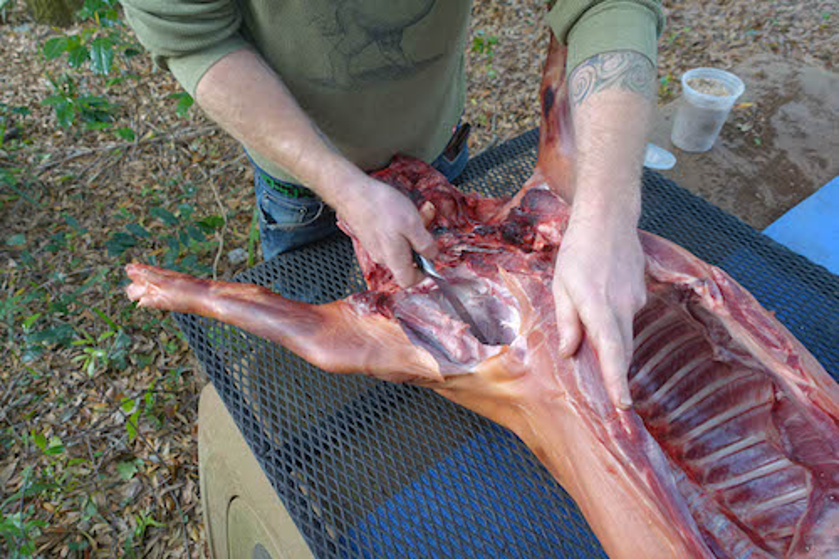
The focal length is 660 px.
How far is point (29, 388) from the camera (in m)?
0.861
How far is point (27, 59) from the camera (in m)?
1.352
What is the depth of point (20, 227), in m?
1.029
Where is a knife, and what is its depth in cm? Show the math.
Location: (450, 296)
Endpoints: (415, 252), (487, 344)
Apparent span = sqrt((487 - 415)^2 + (344 - 252)^2) = 117 px
Physical span ≈ 10.3 cm
Depth = focal length * physical span / apparent span = 660 * 10.3 / 117 = 58.1 cm
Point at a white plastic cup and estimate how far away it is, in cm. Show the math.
Location: (703, 109)
Endpoints: (683, 150), (724, 71)
Apparent span = sqrt((724 - 683)^2 + (150 - 71)^2) = 89 px
Physical span ≈ 13.1 cm
Depth = focal length * physical span / apparent span = 660 * 13.1 / 89 = 97.1 cm
